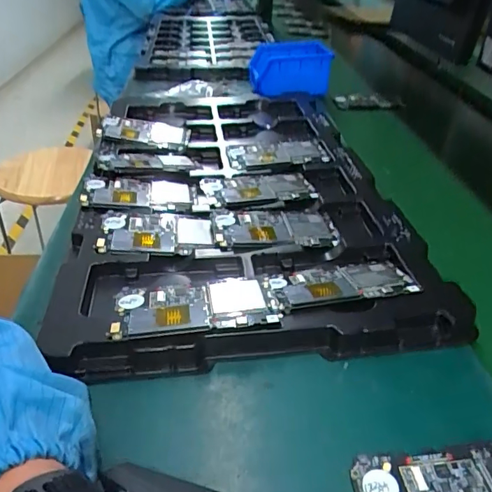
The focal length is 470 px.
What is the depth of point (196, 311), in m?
0.36
